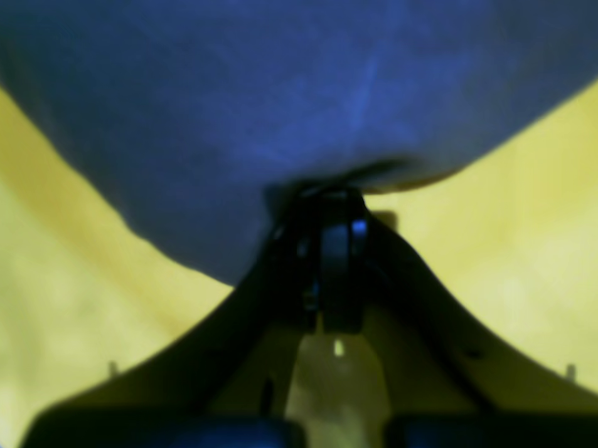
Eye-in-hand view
Which is at less depth: the point at 554,296 or the point at 200,331?
A) the point at 200,331
B) the point at 554,296

A

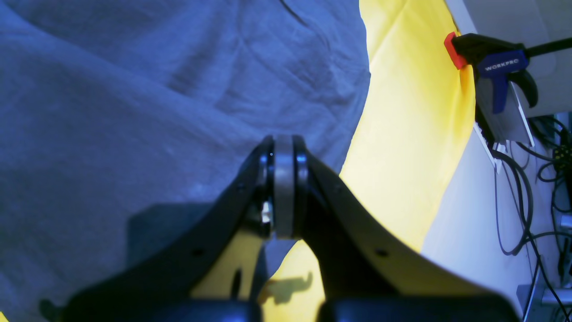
Which is at less depth: the point at 387,58 or the point at 115,90?
A) the point at 387,58
B) the point at 115,90

B

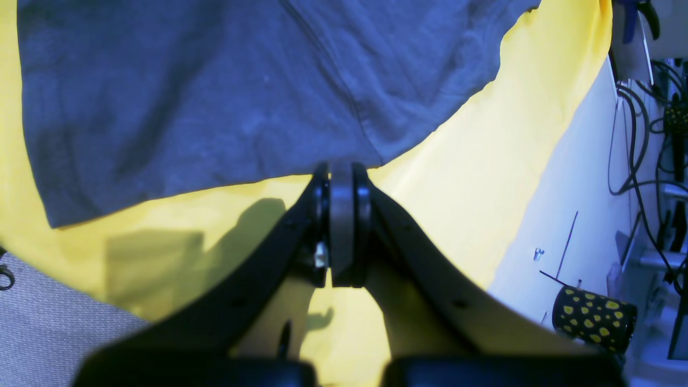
Which is at less depth: the point at 601,171 or the point at 521,82?
A) the point at 521,82
B) the point at 601,171

A

